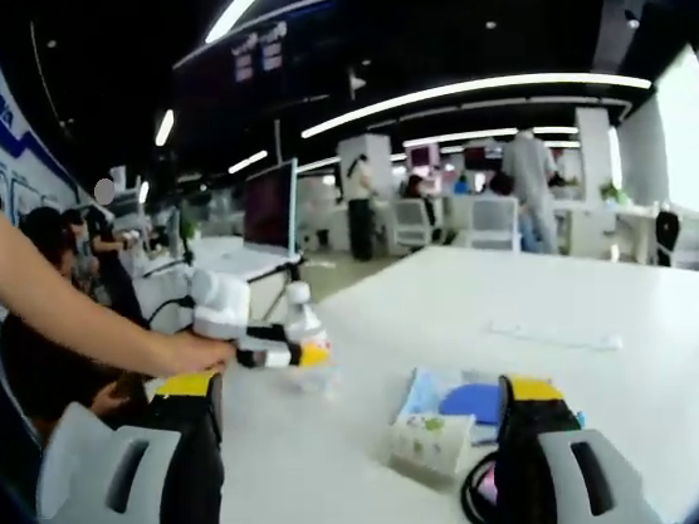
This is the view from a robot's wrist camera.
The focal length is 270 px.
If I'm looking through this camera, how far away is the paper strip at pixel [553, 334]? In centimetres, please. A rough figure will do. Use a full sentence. The estimated depth of the paper strip at pixel [553, 334] from the camera is 39 cm.
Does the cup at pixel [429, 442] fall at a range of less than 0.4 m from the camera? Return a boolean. true
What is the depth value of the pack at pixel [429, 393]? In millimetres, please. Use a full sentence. From the lens, the pack at pixel [429, 393] is about 329 mm away.
